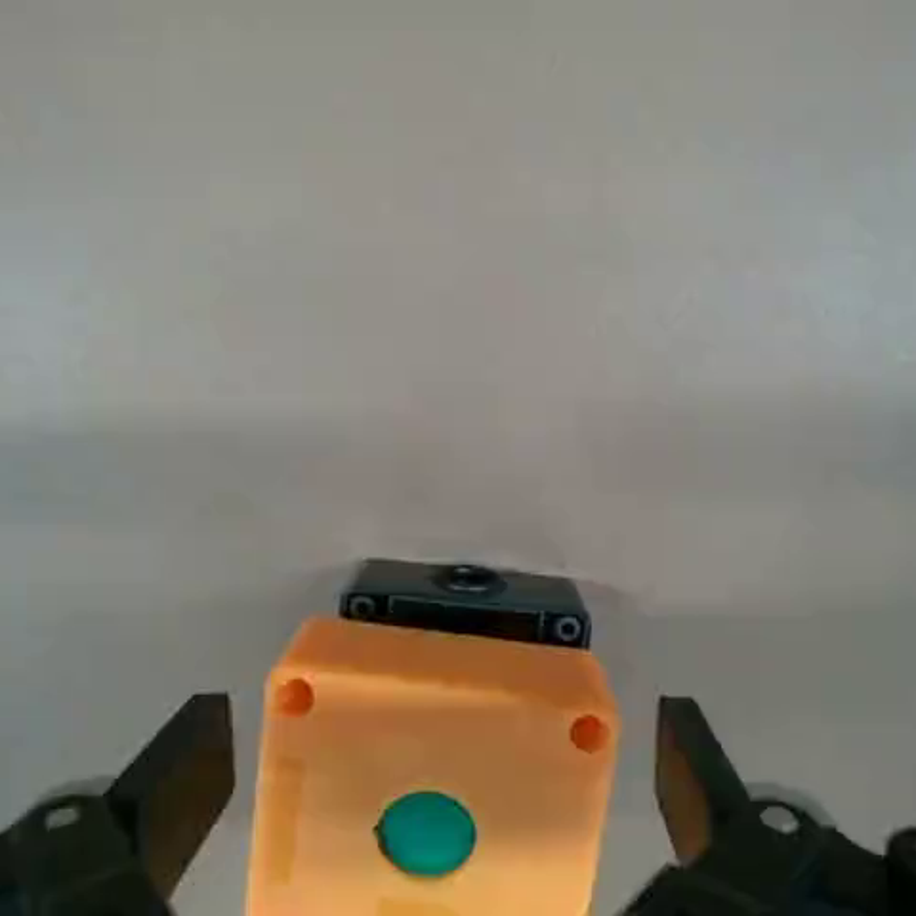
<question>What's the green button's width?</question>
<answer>2 centimetres</answer>
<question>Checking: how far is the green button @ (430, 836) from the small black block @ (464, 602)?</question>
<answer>6 centimetres</answer>
